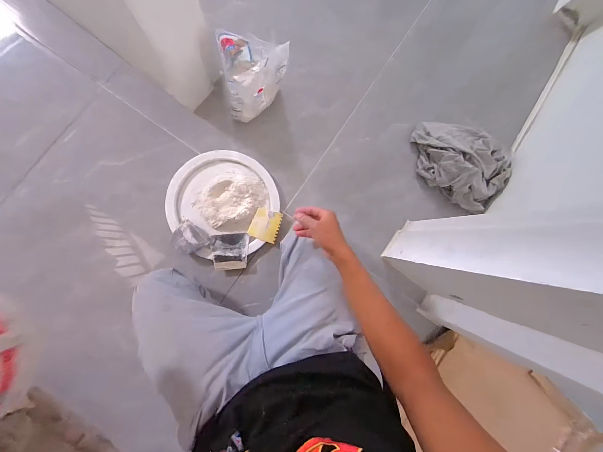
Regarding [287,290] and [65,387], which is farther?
[65,387]

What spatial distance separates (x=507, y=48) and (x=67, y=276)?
179.0 cm

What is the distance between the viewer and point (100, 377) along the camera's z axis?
0.696 meters

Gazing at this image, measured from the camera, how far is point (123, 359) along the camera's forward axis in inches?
28.64

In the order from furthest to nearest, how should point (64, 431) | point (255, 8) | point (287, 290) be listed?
point (255, 8)
point (64, 431)
point (287, 290)

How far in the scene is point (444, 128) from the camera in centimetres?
80.0

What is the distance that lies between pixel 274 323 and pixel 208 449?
0.680 ft

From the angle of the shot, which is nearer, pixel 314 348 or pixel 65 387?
pixel 314 348

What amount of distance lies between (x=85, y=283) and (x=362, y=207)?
33.37 inches

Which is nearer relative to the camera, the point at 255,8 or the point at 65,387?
the point at 65,387

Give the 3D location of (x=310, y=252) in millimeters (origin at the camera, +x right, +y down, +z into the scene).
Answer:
(20, 61, 591)

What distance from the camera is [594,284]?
293 mm

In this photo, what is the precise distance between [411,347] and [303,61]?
0.929 m

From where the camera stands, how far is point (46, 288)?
26.37 inches

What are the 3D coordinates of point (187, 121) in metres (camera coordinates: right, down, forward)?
(-0.342, -0.314, 0.764)

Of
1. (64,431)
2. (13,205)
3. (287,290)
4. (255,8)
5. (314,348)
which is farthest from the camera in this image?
(255,8)

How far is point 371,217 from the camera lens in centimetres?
83.2

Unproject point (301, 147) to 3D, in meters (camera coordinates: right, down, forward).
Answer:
(0.001, -0.246, 0.800)

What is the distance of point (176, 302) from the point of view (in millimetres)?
526

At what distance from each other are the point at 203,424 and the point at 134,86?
83.2 centimetres

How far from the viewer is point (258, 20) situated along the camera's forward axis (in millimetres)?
893

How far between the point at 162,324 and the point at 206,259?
0.219 metres

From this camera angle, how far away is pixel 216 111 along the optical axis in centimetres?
73.6
